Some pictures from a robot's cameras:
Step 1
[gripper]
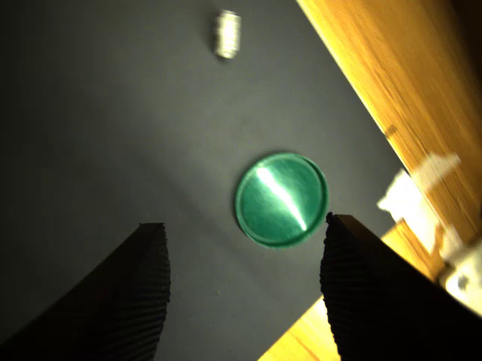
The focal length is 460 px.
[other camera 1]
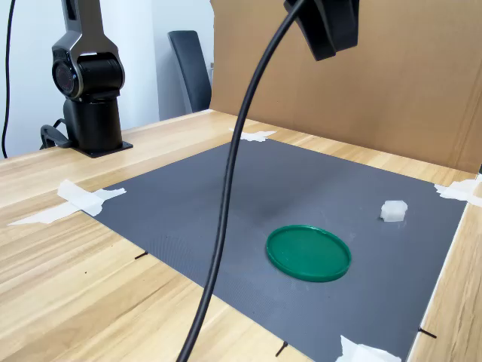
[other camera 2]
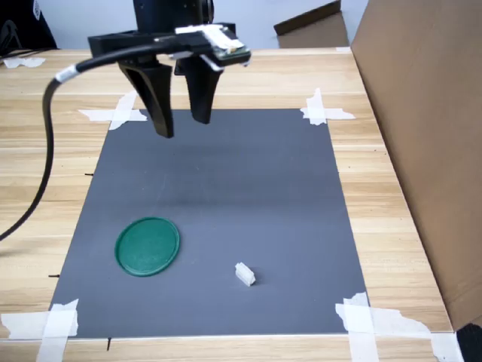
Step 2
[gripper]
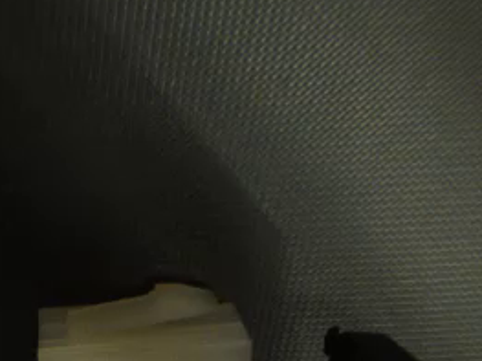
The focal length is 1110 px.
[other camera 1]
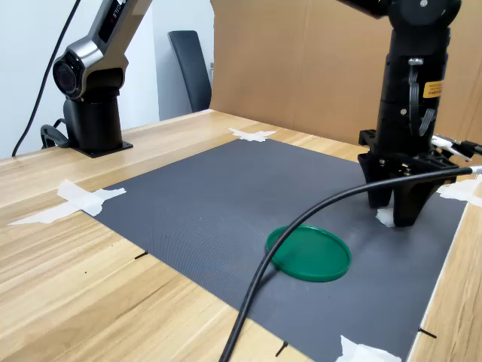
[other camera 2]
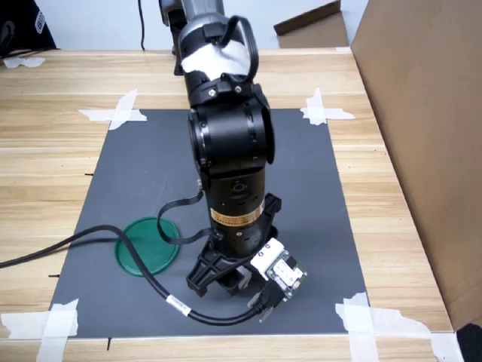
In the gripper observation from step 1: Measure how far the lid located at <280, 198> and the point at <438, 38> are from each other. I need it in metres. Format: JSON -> {"answer_m": 0.166}
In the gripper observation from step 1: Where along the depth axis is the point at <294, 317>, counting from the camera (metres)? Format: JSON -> {"answer_m": 0.355}
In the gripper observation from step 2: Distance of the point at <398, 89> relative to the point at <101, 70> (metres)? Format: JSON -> {"answer_m": 0.037}
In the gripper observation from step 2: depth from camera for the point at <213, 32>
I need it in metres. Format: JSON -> {"answer_m": 0.136}
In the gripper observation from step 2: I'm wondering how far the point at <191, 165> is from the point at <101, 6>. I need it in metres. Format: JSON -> {"answer_m": 0.023}
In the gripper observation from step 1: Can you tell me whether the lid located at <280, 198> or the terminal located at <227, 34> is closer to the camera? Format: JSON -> {"answer": "terminal"}
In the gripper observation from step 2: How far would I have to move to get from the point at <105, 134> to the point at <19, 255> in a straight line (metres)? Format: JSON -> {"answer_m": 0.019}
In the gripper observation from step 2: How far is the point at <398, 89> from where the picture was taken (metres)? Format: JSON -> {"answer_m": 0.143}
